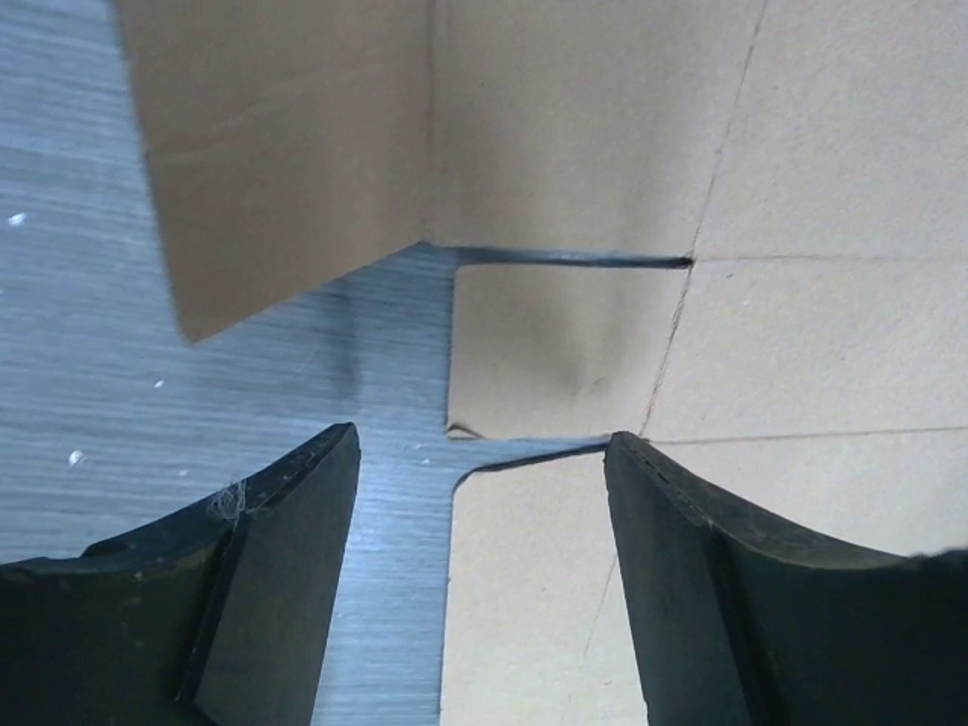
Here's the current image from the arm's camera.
Work out how far the gripper fingertips are from the cardboard at (327,135). [centimetres]
Answer: 7.7 cm
